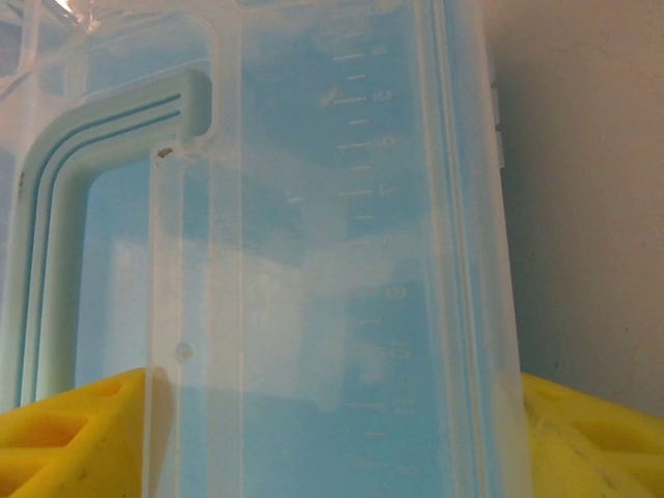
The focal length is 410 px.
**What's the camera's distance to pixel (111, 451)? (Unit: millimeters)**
60 mm

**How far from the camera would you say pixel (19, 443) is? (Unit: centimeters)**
6.3 cm

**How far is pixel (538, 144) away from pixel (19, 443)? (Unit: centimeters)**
16.1 cm

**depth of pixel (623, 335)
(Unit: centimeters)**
11.8 cm

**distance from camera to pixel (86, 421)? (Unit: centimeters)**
6.9 cm

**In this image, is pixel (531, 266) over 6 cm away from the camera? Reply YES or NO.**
YES

